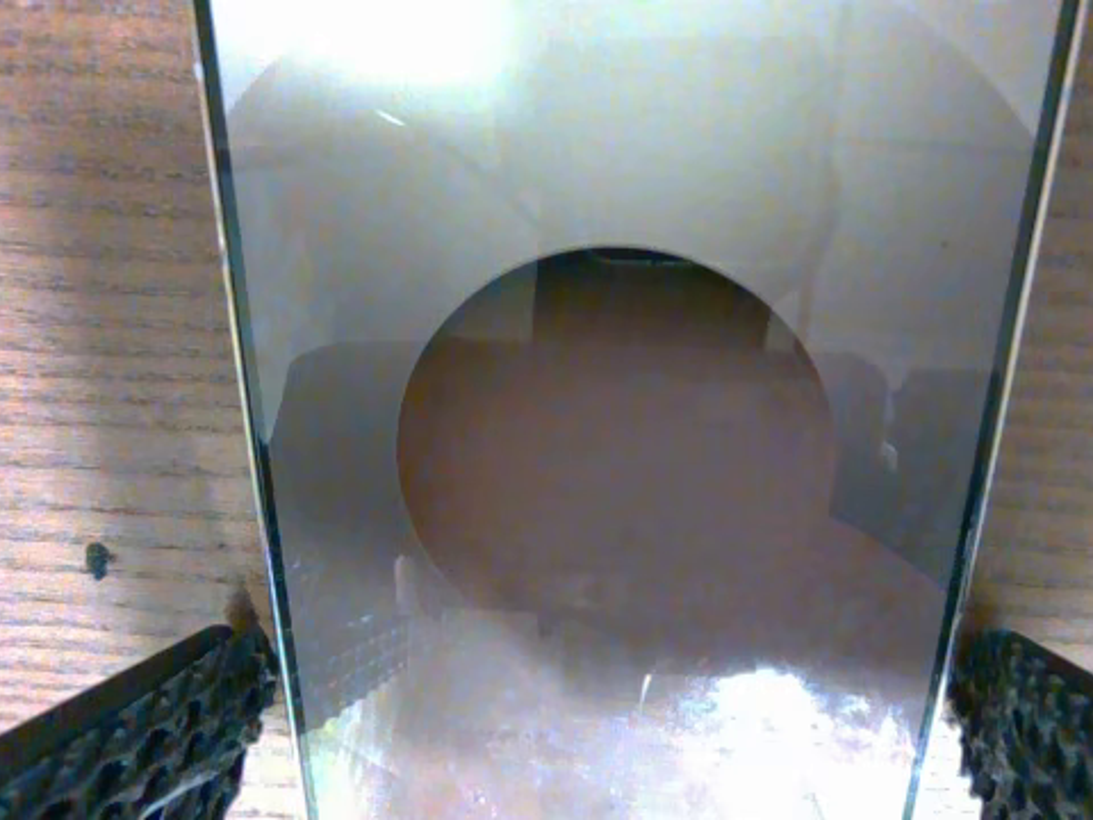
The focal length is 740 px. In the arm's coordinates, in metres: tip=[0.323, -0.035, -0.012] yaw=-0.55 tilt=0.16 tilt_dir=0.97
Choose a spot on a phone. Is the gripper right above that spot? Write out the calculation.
Phone: pixel (634, 228)
Where the gripper would land: (609, 672)
Offset right in the image ≈ 0.002 m
Offset up in the image ≈ 0.056 m
Image right, in the arm's axes = (cos(yaw), sin(yaw)) = (cos(-0.55), sin(-0.55)) = (0.853, -0.523)
Image up, in the arm's axes = (-sin(yaw), cos(yaw)) = (0.523, 0.853)
Move = offset right × image right + offset up × image up = 0.002 × (0.853, -0.523) + 0.056 × (0.523, 0.853) = (0.031, 0.047) m
Target = tip + move = (0.323, -0.035) + (0.031, 0.047) = (0.354, 0.012) m
Length of the move = √(0.031² + 0.047²) = 0.056 m
Lined up (within 0.02 m)? 0.056 ≥ 0.02, so no
